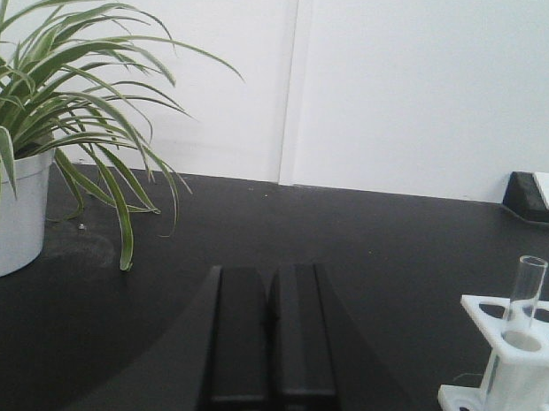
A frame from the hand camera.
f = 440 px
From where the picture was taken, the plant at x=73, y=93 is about 44cm away.
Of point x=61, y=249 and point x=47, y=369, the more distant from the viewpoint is point x=61, y=249.
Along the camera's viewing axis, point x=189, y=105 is 81cm out.
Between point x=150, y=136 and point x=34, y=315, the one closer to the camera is point x=34, y=315.
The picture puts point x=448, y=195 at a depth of 88cm.
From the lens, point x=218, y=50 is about 77cm away.
